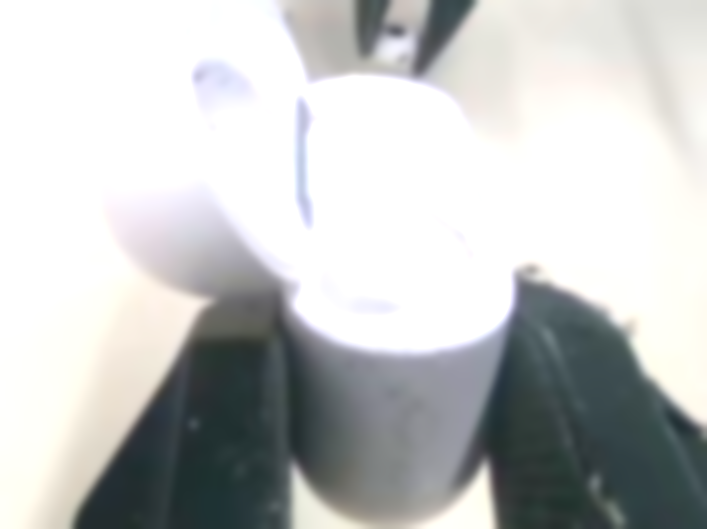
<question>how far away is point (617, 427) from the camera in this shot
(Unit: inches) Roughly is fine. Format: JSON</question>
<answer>{"estimate_in": 3}</answer>
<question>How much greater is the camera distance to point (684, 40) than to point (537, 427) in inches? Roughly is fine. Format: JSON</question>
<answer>{"estimate_in": 11}</answer>
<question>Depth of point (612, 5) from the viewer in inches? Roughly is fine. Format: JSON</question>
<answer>{"estimate_in": 15}</answer>
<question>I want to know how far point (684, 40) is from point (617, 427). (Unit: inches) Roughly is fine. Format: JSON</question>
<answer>{"estimate_in": 13}</answer>
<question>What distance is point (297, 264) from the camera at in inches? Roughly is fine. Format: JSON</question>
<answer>{"estimate_in": 3}</answer>
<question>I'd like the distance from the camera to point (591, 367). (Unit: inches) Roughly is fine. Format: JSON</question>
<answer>{"estimate_in": 3}</answer>
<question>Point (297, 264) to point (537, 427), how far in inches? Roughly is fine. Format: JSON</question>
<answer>{"estimate_in": 1}</answer>
